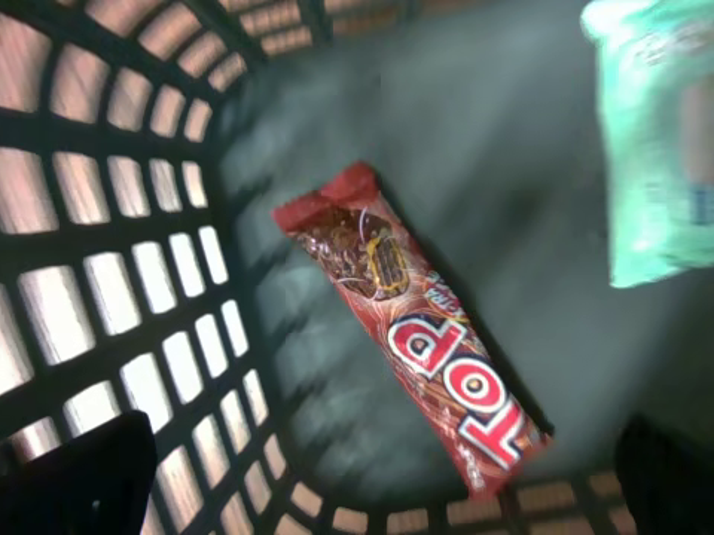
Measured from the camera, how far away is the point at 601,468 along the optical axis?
24.4 centimetres

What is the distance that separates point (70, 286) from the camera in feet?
0.46

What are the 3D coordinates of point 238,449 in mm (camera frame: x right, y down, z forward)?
(-50, 78, 209)

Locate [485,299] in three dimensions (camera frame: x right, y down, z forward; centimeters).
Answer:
(6.5, 1.6, 24.2)

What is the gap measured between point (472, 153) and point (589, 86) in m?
0.06

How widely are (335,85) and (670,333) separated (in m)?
0.20

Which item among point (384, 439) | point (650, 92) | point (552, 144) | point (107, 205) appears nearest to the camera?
point (107, 205)

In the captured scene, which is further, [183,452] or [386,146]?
[386,146]

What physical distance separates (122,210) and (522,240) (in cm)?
17.5

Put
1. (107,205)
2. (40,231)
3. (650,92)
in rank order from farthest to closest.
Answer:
(650,92)
(107,205)
(40,231)

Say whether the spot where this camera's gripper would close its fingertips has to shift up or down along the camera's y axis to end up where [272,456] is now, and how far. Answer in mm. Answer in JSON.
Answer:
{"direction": "down", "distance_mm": 58}

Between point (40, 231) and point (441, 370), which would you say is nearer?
point (40, 231)

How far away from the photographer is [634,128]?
0.663ft

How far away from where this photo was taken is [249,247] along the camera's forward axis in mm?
243

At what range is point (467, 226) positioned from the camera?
23.7 centimetres

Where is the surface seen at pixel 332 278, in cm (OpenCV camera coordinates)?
(-1.2, 0.5, 23.8)

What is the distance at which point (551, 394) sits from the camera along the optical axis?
9.58 inches

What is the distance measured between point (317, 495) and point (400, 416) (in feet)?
0.20

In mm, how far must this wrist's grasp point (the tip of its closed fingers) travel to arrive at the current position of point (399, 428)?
169

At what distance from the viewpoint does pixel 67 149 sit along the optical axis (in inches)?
5.79

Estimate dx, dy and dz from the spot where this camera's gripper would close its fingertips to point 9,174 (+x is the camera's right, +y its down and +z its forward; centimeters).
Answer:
(-9.3, -5.8, 3.2)

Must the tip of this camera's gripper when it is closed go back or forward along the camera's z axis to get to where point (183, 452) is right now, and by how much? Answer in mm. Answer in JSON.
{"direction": "forward", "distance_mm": 79}

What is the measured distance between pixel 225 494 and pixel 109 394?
0.238 ft

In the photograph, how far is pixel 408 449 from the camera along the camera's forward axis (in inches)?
10.06

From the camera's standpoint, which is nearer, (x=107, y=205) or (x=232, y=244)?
(x=107, y=205)

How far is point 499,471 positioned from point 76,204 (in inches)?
8.51

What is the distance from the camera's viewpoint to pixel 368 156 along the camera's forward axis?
0.771 feet
